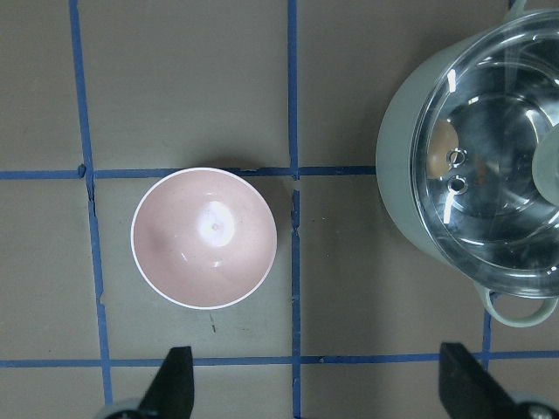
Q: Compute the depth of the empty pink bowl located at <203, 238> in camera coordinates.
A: 47.0cm
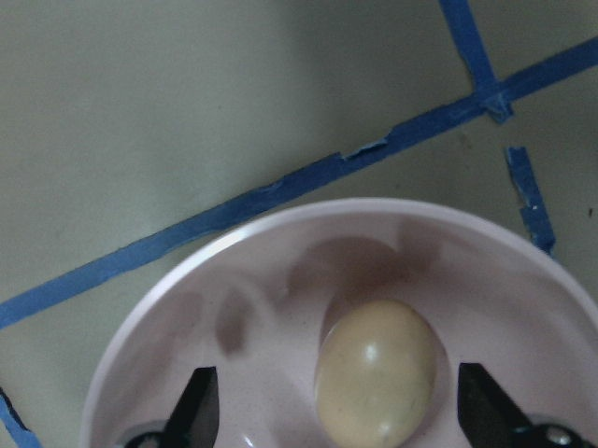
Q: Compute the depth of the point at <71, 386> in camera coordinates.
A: 18.2cm
